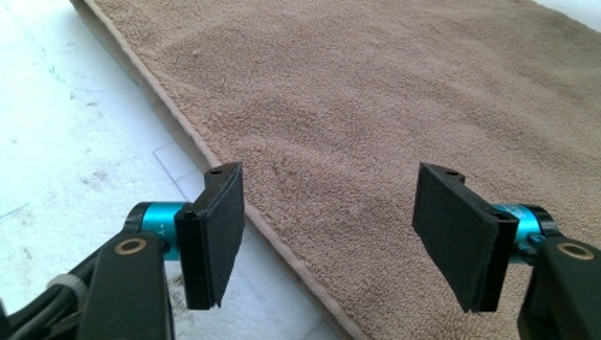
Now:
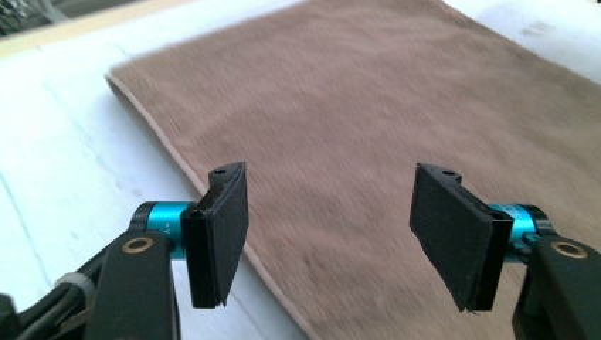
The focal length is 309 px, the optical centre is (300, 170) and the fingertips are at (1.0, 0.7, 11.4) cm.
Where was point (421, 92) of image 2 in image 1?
[412, 26]
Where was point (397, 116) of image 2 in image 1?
[386, 47]
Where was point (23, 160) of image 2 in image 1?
out of view
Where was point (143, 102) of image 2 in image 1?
[104, 9]
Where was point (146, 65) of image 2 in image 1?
out of view
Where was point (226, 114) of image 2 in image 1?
[198, 29]
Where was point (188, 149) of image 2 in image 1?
[150, 57]
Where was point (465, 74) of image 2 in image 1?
[460, 13]
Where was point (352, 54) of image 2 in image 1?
out of view
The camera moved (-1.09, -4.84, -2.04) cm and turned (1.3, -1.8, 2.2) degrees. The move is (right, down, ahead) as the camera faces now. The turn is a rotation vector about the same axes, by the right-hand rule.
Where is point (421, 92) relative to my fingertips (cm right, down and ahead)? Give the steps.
Same point in image 1: (412, 26)
Lens distortion: small
Without the rotation = (412, 26) rotated by (-1.3, 1.8, -2.2) degrees = (416, 28)
Disparity in y = 28 - 92 = -64 px
Pixels from centre = 28 - 170 = -142 px
Depth = (focal length * move down - pixels from centre * move ahead) / disparity = (309 * (-4.84) - (-142) * (-2.04)) / (-64) = (-1495.56 - 289.68) / (-64) = -1785.24 / (-64) = 27.9 cm
Right of the camera = (x - centre x) * depth / focal length = (421 - 300) * 27.9 / 309 = 10.9 cm
Down from the camera = (y - centre y) * depth / focal length = (92 - 170) * 27.9 / 309 = -7.0 cm
From the fingertips = (right, down, depth) - fingertips = (10.9, -7.0, 27.9) - (1.0, 0.7, 11.4) = (9.9, -7.7, 16.5) cm
Between the fingers? no
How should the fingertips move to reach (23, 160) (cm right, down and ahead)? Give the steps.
Same point in image 1: out of view, so can't triangulate
Estimated depth ~ 20.9 cm
Right of the camera ~ -19.0 cm
Down from the camera ~ -0.6 cm
From the fingertips = (right, down, depth) - fingertips = (-19.0, -0.6, 20.9) - (1.0, 0.7, 11.4) = (-20.0, -1.3, 9.5) cm
Between the fingers? no
